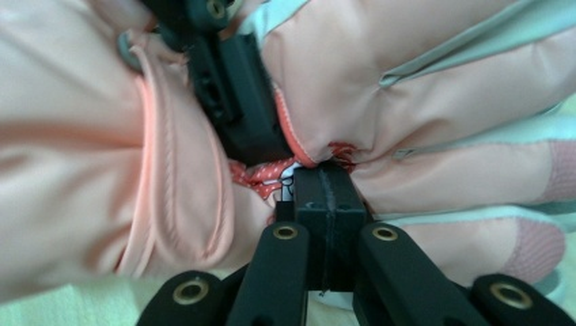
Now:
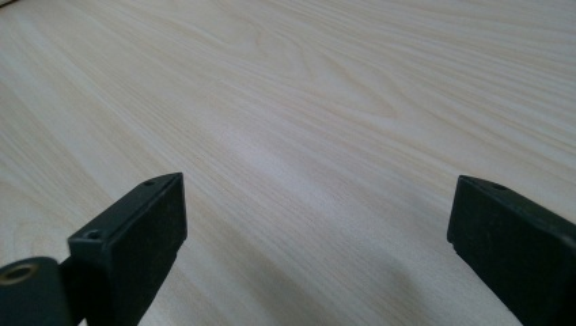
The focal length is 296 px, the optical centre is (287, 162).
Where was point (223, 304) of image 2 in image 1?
out of view
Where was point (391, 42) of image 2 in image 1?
out of view
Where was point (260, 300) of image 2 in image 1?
out of view
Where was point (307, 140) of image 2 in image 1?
hidden
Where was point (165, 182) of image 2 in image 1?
on the gripper
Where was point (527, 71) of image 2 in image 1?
out of view
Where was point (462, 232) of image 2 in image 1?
on the gripper
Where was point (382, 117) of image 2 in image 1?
out of view
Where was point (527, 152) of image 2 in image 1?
out of view
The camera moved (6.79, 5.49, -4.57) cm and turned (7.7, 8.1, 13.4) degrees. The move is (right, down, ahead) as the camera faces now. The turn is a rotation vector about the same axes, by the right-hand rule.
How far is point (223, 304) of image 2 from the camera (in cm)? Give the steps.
Match in image 1: out of view, so can't triangulate
Depth by eye ≈ 11.7 cm
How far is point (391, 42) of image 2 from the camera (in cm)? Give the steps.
Match in image 1: out of view, so can't triangulate
Depth by eye ≈ 20.1 cm
